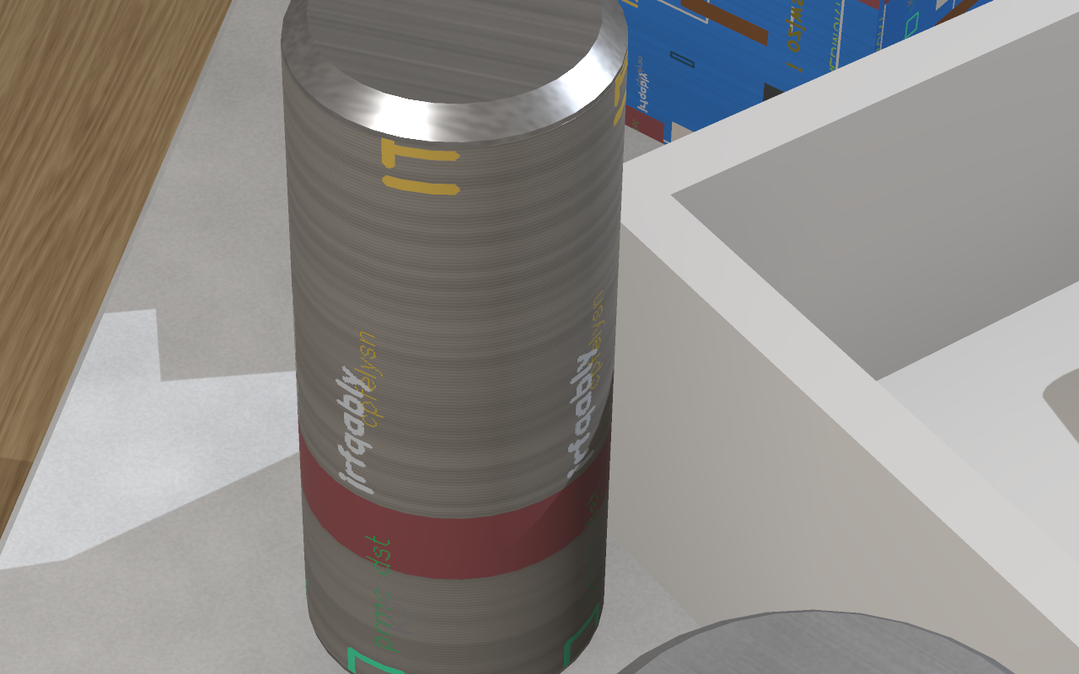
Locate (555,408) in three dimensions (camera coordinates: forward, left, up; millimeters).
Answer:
(532, -3, -11)

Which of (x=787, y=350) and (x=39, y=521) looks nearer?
(x=787, y=350)

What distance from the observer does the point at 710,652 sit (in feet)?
1.448

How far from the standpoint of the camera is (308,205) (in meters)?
0.511

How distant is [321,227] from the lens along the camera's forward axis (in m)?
0.511

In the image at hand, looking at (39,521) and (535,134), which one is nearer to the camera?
(535,134)

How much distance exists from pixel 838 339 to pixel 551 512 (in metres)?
0.094

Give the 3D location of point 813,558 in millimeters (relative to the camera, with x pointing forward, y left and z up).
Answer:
(548, -45, -37)

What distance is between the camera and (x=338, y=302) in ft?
1.700

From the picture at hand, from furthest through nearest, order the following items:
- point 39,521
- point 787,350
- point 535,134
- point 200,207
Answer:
point 200,207 > point 39,521 > point 787,350 > point 535,134

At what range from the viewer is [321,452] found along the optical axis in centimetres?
54.7

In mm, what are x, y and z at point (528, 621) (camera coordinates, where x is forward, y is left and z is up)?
(563, 2, -48)

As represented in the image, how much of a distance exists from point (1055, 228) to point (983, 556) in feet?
0.500

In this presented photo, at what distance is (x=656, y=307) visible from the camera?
56.0cm

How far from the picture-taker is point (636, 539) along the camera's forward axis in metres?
0.601

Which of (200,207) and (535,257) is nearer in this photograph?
(535,257)

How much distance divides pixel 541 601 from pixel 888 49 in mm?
119

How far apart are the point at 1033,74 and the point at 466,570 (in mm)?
146

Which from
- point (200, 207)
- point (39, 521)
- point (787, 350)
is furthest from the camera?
point (200, 207)

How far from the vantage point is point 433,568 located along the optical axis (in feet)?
1.802

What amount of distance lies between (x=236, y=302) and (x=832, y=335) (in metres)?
0.120

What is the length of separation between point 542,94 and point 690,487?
0.108m

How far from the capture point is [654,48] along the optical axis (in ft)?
2.219
